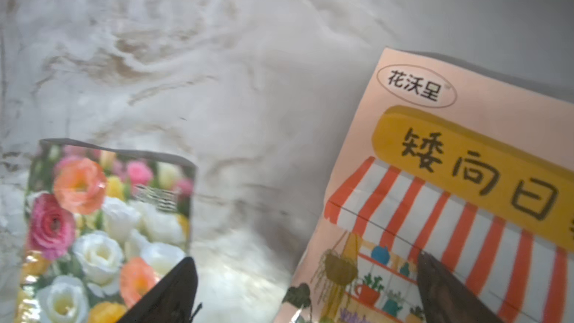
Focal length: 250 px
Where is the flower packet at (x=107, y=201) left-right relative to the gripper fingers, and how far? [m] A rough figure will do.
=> Left: 0.11 m
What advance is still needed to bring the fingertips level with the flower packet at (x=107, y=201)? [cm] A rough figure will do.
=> 4 cm
